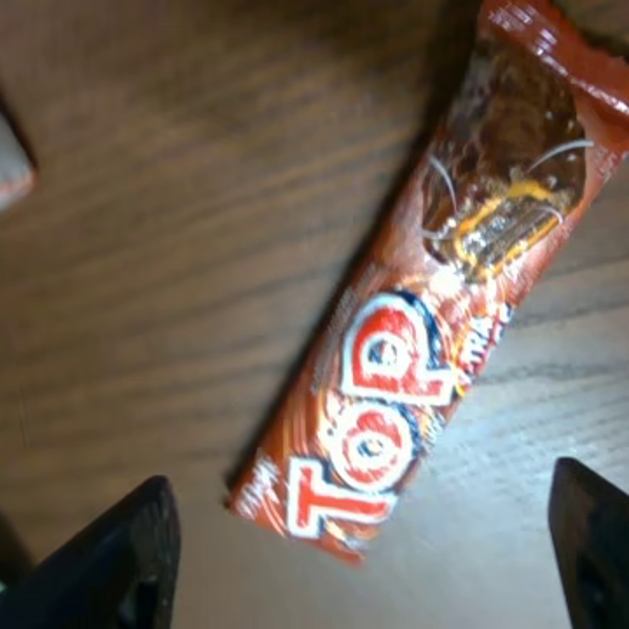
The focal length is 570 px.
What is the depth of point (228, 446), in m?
0.194
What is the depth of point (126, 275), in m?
0.175
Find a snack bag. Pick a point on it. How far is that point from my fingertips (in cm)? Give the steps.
Where the fingertips would meet: pixel (346, 520), depth ~ 9.5 cm
Snack bag: pixel (556, 107), depth ~ 13.0 cm
Forward = object depth - fingertip depth = 13.0 - 9.5 = 3.5 cm
Right of the fingertips ~ 4.8 cm
Down from the fingertips ~ -8.2 cm
Straight-line distance = sqrt(forward**2 + right**2 + down**2) = sqrt(3.5**2 + 4.8**2 + (-8.2)**2) = 10.1 cm
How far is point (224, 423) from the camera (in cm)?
19.1
